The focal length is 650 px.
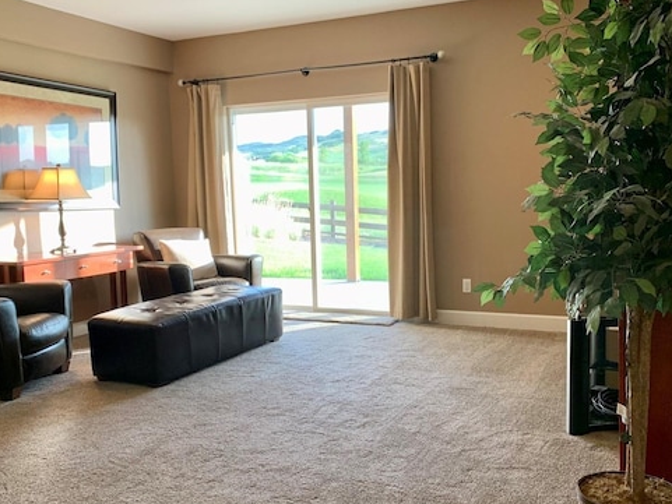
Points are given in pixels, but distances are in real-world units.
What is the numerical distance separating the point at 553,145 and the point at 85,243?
515cm

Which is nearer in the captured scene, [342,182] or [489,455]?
[489,455]

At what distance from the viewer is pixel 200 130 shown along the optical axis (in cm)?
679

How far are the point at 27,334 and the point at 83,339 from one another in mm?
1658

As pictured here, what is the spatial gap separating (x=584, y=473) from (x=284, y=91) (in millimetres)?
4808

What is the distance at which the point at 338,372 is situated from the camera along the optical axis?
4.35 meters

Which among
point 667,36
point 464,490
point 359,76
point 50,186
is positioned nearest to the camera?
point 667,36

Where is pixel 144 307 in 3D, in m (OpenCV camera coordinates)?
(-1.30, 0.38, 4.46)

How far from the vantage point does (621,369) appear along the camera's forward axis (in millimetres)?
2448

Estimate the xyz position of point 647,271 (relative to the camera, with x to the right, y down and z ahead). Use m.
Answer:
(0.81, 0.05, 1.68)

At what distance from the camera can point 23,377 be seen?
158 inches

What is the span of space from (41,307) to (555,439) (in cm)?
338

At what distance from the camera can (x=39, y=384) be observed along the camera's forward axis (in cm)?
424

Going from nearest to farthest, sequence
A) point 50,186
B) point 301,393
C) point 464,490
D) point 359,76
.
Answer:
point 464,490 → point 301,393 → point 50,186 → point 359,76

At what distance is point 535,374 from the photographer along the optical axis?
4.16m

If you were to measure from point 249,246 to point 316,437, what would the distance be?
399cm

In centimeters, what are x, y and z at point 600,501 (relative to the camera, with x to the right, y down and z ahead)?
(80, 76, 194)

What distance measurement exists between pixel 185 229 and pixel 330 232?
55.1 inches

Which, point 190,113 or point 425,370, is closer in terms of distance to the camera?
point 425,370

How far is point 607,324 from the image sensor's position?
3.17 metres

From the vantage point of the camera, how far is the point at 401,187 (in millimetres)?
5825

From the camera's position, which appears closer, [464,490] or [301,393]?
[464,490]

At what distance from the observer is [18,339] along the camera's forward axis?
3942mm
